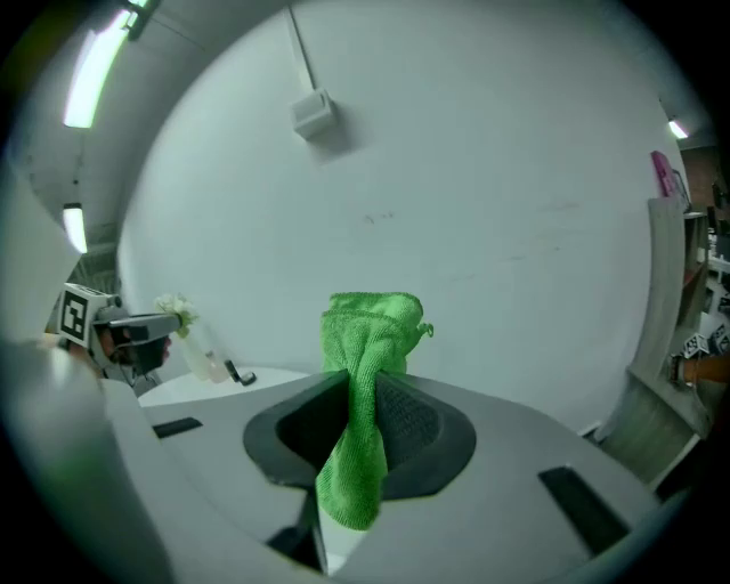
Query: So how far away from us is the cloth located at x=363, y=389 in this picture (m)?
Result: 0.103 m.
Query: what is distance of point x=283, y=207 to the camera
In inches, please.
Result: 13.7 in.
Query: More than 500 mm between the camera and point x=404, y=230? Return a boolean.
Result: False
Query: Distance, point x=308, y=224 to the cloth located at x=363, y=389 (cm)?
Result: 34.3 cm.
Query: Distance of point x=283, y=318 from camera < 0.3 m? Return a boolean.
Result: False
